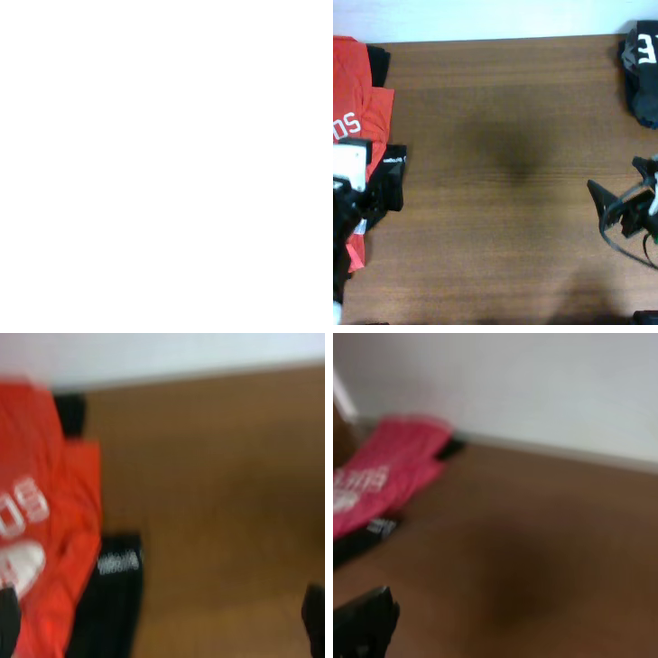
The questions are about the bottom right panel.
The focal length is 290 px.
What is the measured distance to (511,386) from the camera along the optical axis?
2.110 ft

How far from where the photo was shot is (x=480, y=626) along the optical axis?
1.258 feet

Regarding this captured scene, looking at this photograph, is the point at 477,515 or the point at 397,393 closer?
the point at 477,515

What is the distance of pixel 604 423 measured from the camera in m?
0.575

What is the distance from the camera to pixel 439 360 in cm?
70.7

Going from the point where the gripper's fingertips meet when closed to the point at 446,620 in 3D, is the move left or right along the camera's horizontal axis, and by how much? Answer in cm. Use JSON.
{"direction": "left", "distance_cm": 7.6}

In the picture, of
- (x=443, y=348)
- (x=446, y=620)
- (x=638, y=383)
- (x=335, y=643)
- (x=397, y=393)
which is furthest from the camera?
(x=397, y=393)

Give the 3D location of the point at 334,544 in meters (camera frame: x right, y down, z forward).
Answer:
(-0.279, 0.086, 0.547)

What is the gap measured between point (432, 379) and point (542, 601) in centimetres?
61.0

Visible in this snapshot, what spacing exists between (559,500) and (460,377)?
39.1 cm

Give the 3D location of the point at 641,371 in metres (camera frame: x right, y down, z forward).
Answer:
(0.251, -0.215, 0.476)

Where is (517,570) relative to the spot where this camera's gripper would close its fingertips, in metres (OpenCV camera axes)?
(0.023, 0.078, 0.344)

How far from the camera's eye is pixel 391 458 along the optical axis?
2.360 ft

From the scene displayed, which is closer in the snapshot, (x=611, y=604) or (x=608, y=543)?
(x=611, y=604)

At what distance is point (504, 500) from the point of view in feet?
1.865

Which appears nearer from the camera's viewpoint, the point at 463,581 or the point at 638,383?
the point at 463,581

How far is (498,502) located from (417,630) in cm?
25.7

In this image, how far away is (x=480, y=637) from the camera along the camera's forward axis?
37.2cm

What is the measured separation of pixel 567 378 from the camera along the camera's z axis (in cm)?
56.0

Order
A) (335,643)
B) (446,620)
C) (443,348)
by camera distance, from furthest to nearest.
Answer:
1. (443,348)
2. (446,620)
3. (335,643)

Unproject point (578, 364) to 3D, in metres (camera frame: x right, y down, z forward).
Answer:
(0.155, -0.244, 0.531)

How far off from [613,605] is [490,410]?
1.730ft

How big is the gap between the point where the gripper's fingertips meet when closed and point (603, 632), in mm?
304

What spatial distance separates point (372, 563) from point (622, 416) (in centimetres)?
52.5

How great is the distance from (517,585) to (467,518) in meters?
0.179

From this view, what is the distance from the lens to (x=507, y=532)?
19.82 inches

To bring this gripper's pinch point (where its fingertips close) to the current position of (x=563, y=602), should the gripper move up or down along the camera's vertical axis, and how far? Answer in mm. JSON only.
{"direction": "down", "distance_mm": 108}
